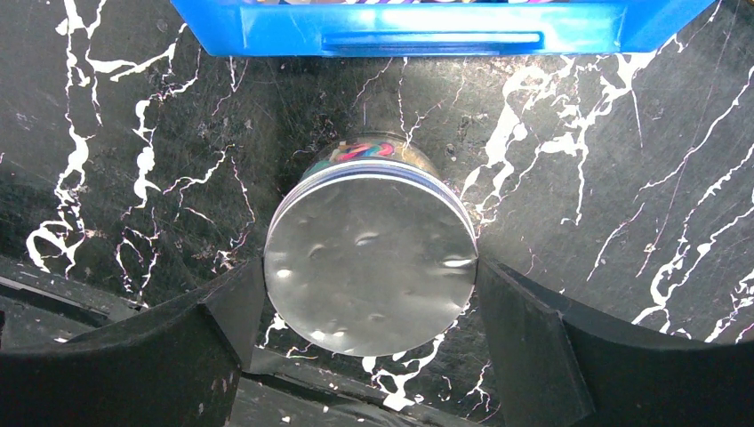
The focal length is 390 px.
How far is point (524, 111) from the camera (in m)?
0.191
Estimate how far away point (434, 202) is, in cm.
13.5
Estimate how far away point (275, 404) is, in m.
0.268
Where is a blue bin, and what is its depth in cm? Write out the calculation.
Pixel: (239, 27)
Endpoints: (190, 28), (681, 28)
Span in the image = 681 - 190 = 491 px
Real span ≈ 15.0 cm
Distance from the camera = focal length · real span / span in the image = 390 · 15.0 / 491 = 11.9 cm
